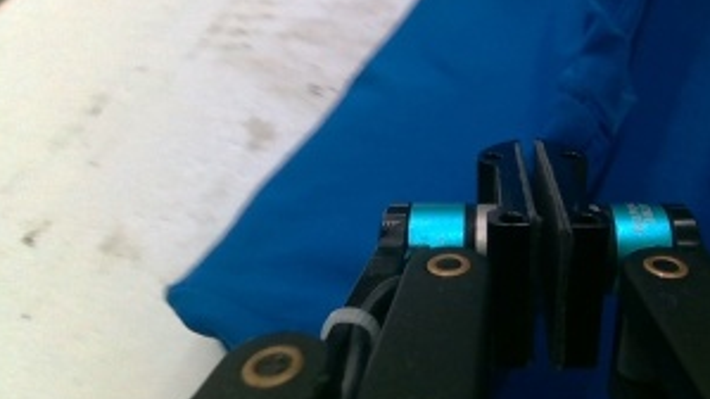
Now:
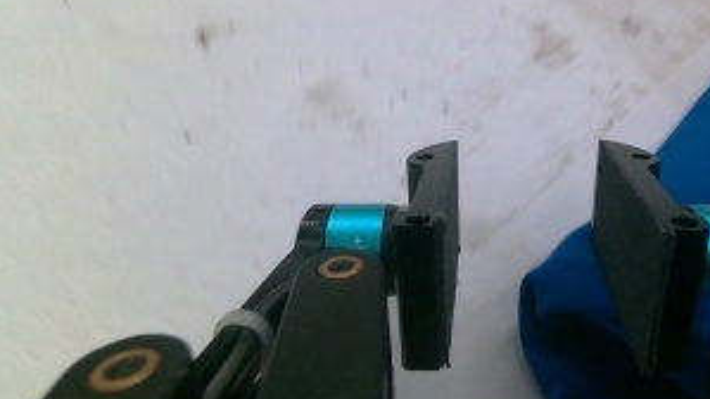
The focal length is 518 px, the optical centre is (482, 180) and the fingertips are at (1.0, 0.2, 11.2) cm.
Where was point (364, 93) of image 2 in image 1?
[137, 231]
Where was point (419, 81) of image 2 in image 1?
[172, 204]
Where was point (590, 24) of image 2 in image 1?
[287, 103]
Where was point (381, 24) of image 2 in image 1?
[145, 172]
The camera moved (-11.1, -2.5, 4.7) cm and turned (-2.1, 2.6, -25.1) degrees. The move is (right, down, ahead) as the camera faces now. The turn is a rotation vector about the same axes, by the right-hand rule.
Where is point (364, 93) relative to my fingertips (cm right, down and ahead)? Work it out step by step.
Same point in image 1: (137, 231)
Lens distortion: small
With the camera's turn undone = (137, 231) rotated by (2.1, -2.6, 25.1) degrees = (117, 52)
Shift in x = 117 − 364 = -247 px
Pixels from centre = 117 − 482 = -365 px
Depth = (focal length × move right − pixels from centre × move ahead) ÷ shift = (518 × (-11.1) − (-365) × 4.7) ÷ (-247) = (-5749.8 − (-1715.5)) ÷ (-247) = -4034.3 ÷ (-247) = 16.3 cm
Right of the camera = (x − centre x) × depth ÷ focal length = (364 − 482) × 16.3 ÷ 518 = -3.7 cm
Down from the camera = (y − centre y) × depth ÷ focal length = (93 − 180) × 16.3 ÷ 518 = -2.7 cm
Offset = (right, down, depth) − fingertips = (-3.7, -2.7, 16.3) − (1.0, 0.2, 11.2) = (-4.7, -2.9, 5.1) cm
Would closing now pinch that exact spot? no
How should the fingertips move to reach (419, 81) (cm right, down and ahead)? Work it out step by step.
Same point in image 1: (172, 204)
Lens distortion: small
With the camera's turn undone = (172, 204) rotated by (2.1, -2.6, 25.1) degrees = (163, 43)
Shift in x = 163 − 419 = -256 px
Pixels from centre = 163 − 482 = -319 px
Depth = (focal length × move right − pixels from centre × move ahead) ÷ shift = (518 × (-11.1) − (-319) × 4.7) ÷ (-256) = (-5749.8 − (-1499.3)) ÷ (-256) = -4250.5 ÷ (-256) = 16.6 cm
Right of the camera = (x − centre x) × depth ÷ focal length = (419 − 482) × 16.6 ÷ 518 = -2.0 cm
Down from the camera = (y − centre y) × depth ÷ focal length = (81 − 180) × 16.6 ÷ 518 = -3.2 cm
Offset = (right, down, depth) − fingertips = (-2.0, -3.2, 16.6) − (1.0, 0.2, 11.2) = (-3.0, -3.4, 5.4) cm
Would closing now pinch that exact spot? no
